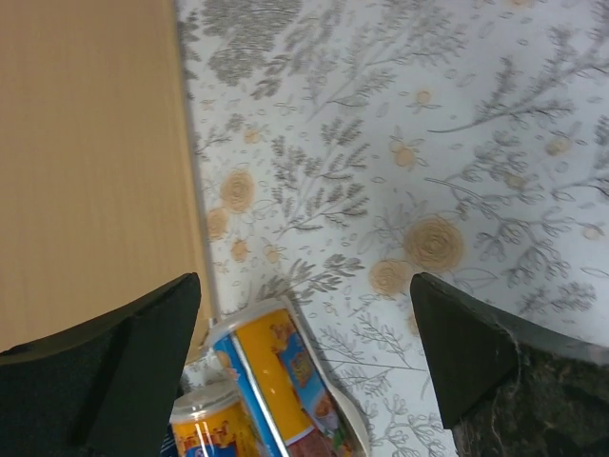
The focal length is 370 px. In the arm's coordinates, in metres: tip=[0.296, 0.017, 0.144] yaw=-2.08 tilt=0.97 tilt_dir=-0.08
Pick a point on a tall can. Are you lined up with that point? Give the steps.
Tall can: at (286, 382)
Where the gripper would land if lowered straight down: (408, 254)
Offset right in the picture ≈ -0.071 m
Offset up in the picture ≈ -0.089 m
Picture right, in the arm's axes = (cos(yaw), sin(yaw)) = (cos(-2.08), sin(-2.08)) = (-0.487, -0.873)
Picture up, in the arm's axes = (-sin(yaw), cos(yaw)) = (0.873, -0.487)
Move = offset right × picture right + offset up × picture up = -0.071 × (-0.487, -0.873) + (-0.089) × (0.873, -0.487) = (-0.043, 0.105) m
Goal = tip + move = (0.296, 0.017) + (-0.043, 0.105) = (0.253, 0.122) m
Distance to move = √((-0.043)² + 0.105²) = 0.113 m
Lined up (within 0.02 m)? 0.113 ≥ 0.02, so no
